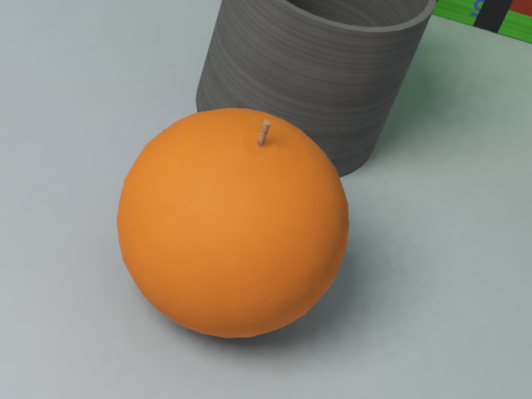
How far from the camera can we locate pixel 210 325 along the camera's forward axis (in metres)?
0.41

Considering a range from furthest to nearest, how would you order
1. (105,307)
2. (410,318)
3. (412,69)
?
(412,69), (410,318), (105,307)

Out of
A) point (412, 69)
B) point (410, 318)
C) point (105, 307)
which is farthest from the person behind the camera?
point (412, 69)

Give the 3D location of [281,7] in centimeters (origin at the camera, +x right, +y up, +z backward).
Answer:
(0.6, 7.3, -46.4)

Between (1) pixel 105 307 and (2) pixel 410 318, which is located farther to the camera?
(2) pixel 410 318

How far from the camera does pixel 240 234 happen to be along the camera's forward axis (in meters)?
0.39

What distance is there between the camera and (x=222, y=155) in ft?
1.32

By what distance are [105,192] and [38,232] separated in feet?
0.12

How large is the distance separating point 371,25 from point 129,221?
0.18 meters

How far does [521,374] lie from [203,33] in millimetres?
219

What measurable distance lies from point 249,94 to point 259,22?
34 mm

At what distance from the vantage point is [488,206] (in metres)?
0.54

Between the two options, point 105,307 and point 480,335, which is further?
point 480,335

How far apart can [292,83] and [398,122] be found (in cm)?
9.6

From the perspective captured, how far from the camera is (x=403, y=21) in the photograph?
1.716 feet

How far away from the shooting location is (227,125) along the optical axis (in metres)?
0.41

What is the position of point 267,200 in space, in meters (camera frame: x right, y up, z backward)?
(0.000, 0.000, -0.398)

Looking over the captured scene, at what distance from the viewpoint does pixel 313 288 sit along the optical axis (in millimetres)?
414

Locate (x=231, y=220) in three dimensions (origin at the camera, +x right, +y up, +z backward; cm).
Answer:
(-1.1, -0.7, -39.4)

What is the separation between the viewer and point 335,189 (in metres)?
0.42

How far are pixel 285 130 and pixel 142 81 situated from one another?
134mm

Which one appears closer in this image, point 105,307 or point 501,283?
point 105,307

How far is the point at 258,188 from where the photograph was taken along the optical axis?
1.306 ft
